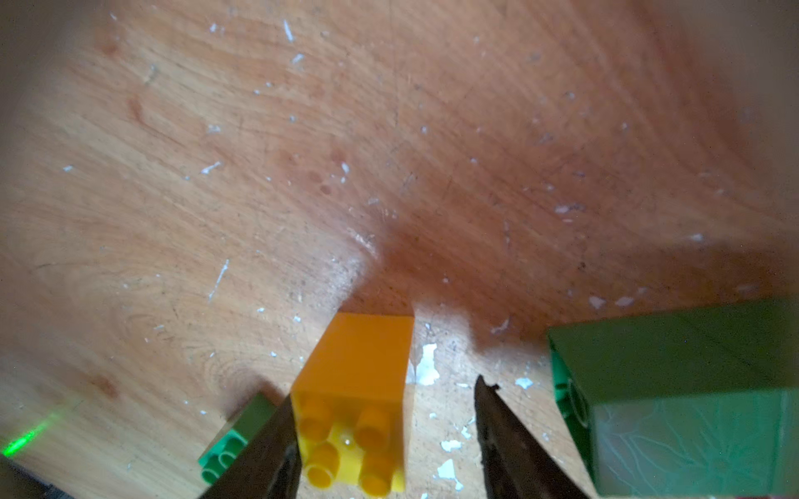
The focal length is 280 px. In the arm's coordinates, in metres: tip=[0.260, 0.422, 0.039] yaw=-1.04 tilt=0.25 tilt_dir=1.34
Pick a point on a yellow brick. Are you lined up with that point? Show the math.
Yellow brick: pixel (352, 415)
Going straight down, the gripper lands at: (393, 404)
Gap right in the picture ≈ -0.008 m
Gap up in the picture ≈ 0.013 m, ignoring height (the point only appears below the landing spot because of the viewpoint)
Picture right, in the arm's axes = (cos(yaw), sin(yaw)) = (cos(-1.04), sin(-1.04)) = (0.506, -0.862)
Picture up, in the arm's axes = (-sin(yaw), cos(yaw)) = (0.862, 0.506)
Move = gap right × picture right + gap up × picture up = -0.008 × (0.506, -0.862) + 0.013 × (0.862, 0.506) = (0.007, 0.013) m
Goal = tip + move = (0.260, 0.422) + (0.007, 0.013) = (0.267, 0.435) m
Length of the move = √(0.007² + 0.013²) = 0.015 m
Lined up (within 0.02 m)? 0.015 < 0.02, so yes
